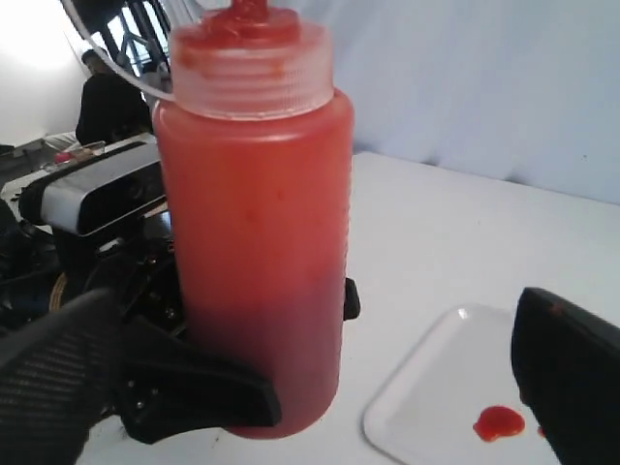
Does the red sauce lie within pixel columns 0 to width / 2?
no
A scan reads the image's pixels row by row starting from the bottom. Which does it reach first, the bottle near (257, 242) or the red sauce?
the red sauce
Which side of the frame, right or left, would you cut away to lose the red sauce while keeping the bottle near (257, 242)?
right
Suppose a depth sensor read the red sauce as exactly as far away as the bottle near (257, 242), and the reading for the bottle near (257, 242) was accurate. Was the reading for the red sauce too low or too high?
too low
